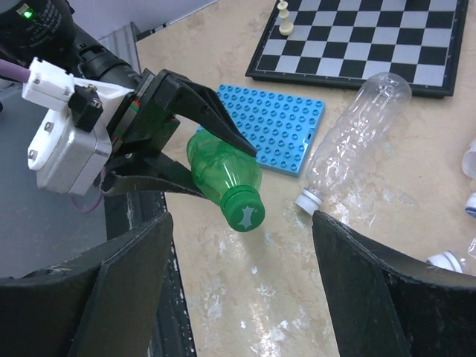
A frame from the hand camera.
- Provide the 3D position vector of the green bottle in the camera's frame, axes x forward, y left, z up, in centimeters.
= (24.0, 1.5, 0.8)
